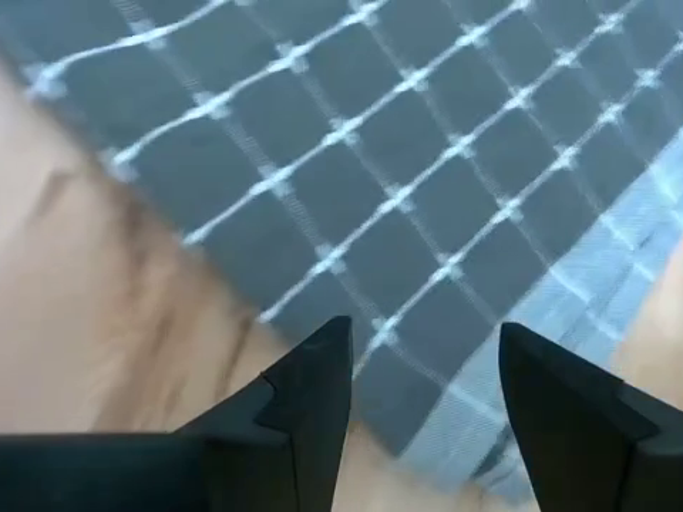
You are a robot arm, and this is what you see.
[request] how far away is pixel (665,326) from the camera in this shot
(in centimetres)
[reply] 18.0
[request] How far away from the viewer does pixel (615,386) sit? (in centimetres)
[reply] 6.9
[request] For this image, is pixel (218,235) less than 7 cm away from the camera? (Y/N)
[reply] N.
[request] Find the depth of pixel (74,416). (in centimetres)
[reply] 13.3
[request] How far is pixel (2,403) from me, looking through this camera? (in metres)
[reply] 0.130
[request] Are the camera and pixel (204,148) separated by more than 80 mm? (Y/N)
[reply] Y.
